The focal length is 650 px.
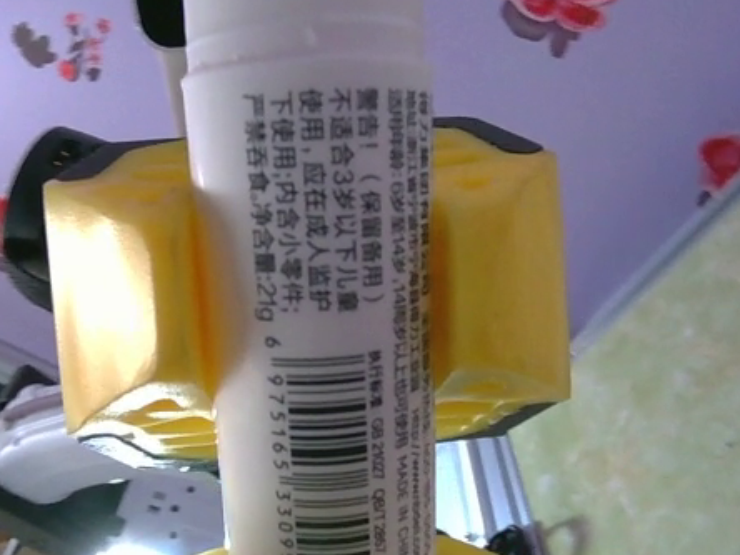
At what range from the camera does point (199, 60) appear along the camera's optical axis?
0.06 m

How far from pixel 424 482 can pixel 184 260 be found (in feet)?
0.11

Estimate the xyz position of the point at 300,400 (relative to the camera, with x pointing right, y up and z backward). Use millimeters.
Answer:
(-6, -11, -59)

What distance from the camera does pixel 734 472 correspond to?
0.44 m

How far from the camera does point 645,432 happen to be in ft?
1.72

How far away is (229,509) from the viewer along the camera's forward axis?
6.9cm

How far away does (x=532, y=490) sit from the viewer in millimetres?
601

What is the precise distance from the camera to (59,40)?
0.59 m

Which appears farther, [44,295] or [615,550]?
[615,550]

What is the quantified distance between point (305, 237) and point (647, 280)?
653 mm

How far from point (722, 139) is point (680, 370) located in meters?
0.25

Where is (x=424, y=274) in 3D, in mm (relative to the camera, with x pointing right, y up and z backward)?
(5, 0, -63)

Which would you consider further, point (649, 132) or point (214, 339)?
point (649, 132)

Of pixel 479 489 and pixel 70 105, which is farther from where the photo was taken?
pixel 479 489

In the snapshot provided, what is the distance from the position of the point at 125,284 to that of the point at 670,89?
660 millimetres

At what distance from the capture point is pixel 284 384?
2.33 inches

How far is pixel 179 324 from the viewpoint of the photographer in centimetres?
6.0

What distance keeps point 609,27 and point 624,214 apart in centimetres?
18.5

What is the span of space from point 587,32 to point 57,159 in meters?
0.52

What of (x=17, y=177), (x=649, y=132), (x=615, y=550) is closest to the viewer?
(x=17, y=177)

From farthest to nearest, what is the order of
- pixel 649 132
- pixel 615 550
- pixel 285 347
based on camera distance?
pixel 649 132, pixel 615 550, pixel 285 347

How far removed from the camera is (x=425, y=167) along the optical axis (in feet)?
0.20

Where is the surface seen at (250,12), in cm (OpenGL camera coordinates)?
(-1.0, 2.2, -5.5)
